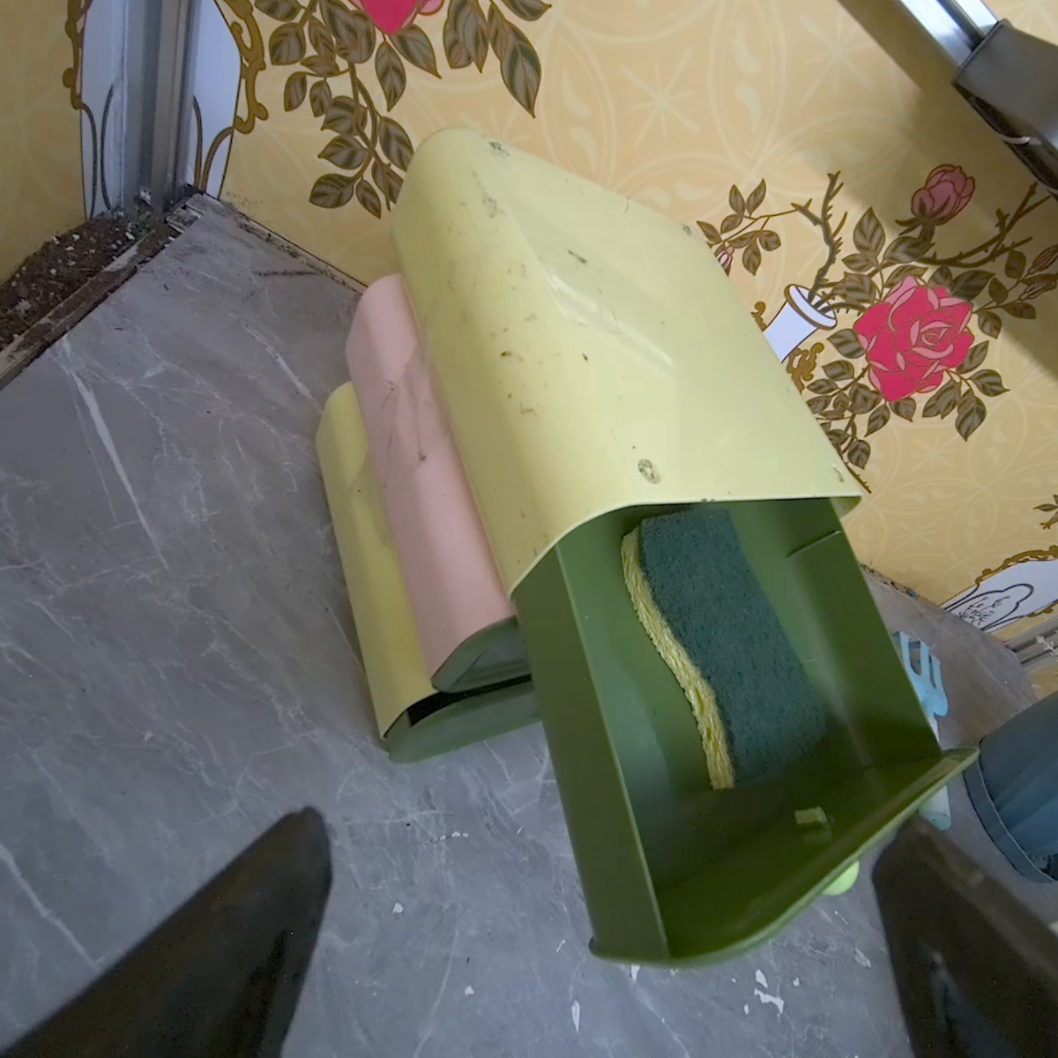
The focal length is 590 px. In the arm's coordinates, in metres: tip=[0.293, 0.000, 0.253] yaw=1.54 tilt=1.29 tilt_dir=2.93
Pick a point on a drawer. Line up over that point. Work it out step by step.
Drawer: at (584, 714)
Where the gripper would land: (281, 1015)
Error right in the image ≈ 0.034 m
Error up in the image ≈ 0.056 m
Image right, in the arm's axes = (cos(yaw), sin(yaw)) = (cos(1.54), sin(1.54)) = (0.031, 1.000)
Image up, in the arm's axes = (-sin(yaw), cos(yaw)) = (-1.000, 0.031)
Move = error right * image right + error up * image up = 0.034 * (0.031, 1.000) + 0.056 * (-1.000, 0.031) = (-0.055, 0.036) m
New position = tip + move = (0.293, 0.000) + (-0.055, 0.036) = (0.238, 0.036) m
Distance to move = sqrt((-0.055)^2 + 0.036^2) = 0.066 m
Already lined up (within 0.02 m)? 0.066 >= 0.02, so no
